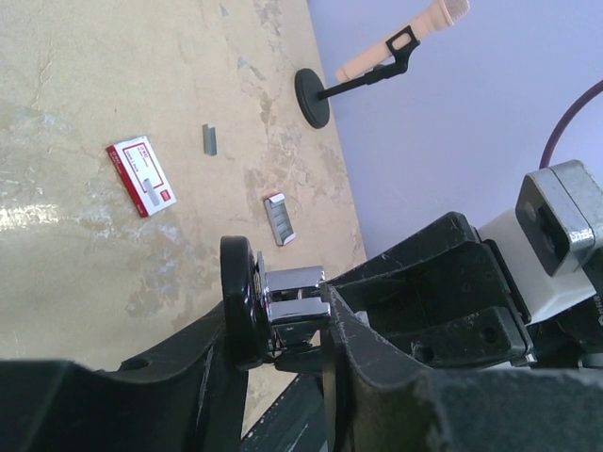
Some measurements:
greater camera distance (the spot at (35,291), the spot at (218,147)) - the spot at (218,147)
nearer the camera, the spot at (48,19) or the spot at (469,125) - the spot at (48,19)
the spot at (497,19) depth - 26.7 in
shallower of the spot at (317,301) and the spot at (326,77) - the spot at (317,301)
